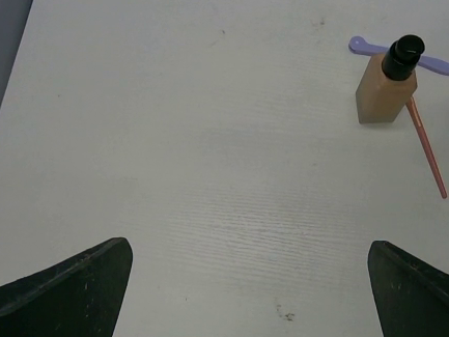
<question>The bottle at (387,86): how wide? Say it as you would aloud.</question>
<answer>Four centimetres.</answer>
